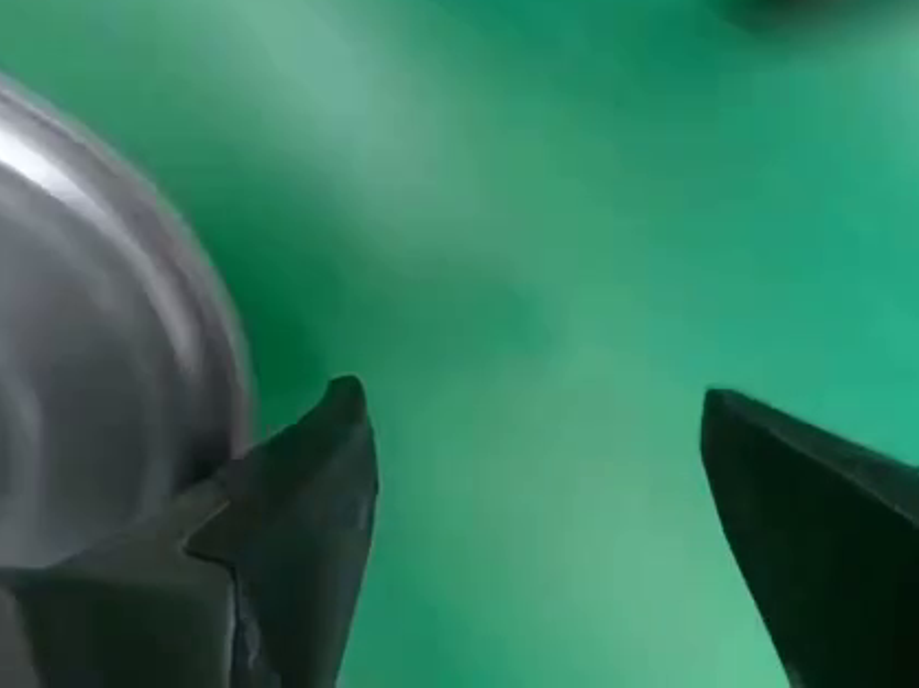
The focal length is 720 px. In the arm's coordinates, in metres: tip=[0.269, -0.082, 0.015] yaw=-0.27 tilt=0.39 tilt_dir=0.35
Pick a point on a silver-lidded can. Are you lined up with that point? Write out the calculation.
Silver-lidded can: pixel (12, 392)
Where the gripper would land: (511, 392)
Offset right in the picture ≈ -0.075 m
Offset up in the picture ≈ 0.007 m
Picture right, in the arm's axes = (cos(yaw), sin(yaw)) = (cos(-0.27), sin(-0.27)) = (0.964, -0.267)
Picture up, in the arm's axes = (-sin(yaw), cos(yaw)) = (0.267, 0.964)
Move = offset right · picture right + offset up · picture up = -0.075 · (0.964, -0.267) + 0.007 · (0.267, 0.964) = (-0.070, 0.027) m
Target = tip + move = (0.269, -0.082) + (-0.070, 0.027) = (0.199, -0.055) m
Distance to move = √((-0.070)² + 0.027²) = 0.075 m
Lined up (within 0.02 m)? 0.075 ≥ 0.02, so no
